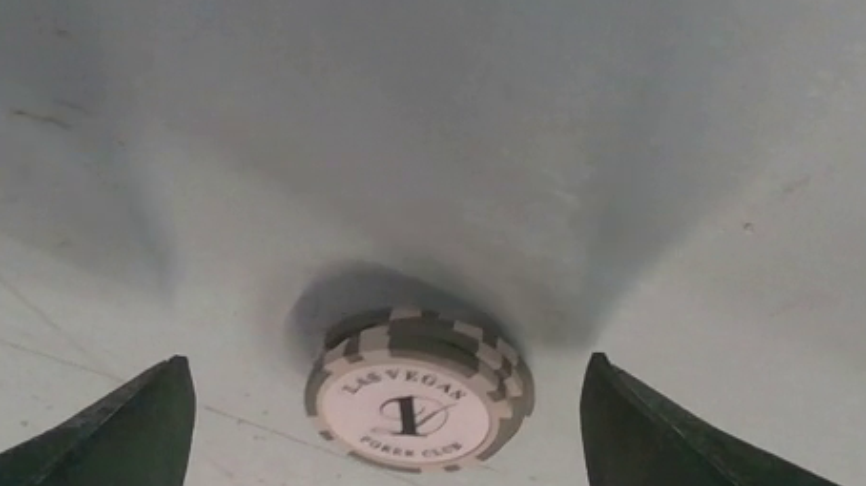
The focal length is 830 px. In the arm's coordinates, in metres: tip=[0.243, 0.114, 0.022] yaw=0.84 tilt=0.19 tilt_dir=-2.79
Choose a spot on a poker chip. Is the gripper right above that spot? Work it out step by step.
Poker chip: at (418, 395)
Spot straight below the gripper: (386, 376)
Offset right in the image ≈ 0.006 m
Offset up in the image ≈ -0.004 m
Image right, in the arm's axes = (cos(yaw), sin(yaw)) = (cos(0.84), sin(0.84)) = (0.667, 0.745)
Image up, in the arm's axes = (-sin(yaw), cos(yaw)) = (-0.745, 0.667)
Move = offset right · image right + offset up · image up = 0.006 · (0.667, 0.745) + (-0.004) · (-0.745, 0.667) = (0.007, 0.002) m
Goal = tip + move = (0.243, 0.114) + (0.007, 0.002) = (0.250, 0.116) m
Length of the move = √(0.007² + 0.002²) = 0.007 m
Lined up (within 0.02 m)? 0.007 < 0.02, so yes
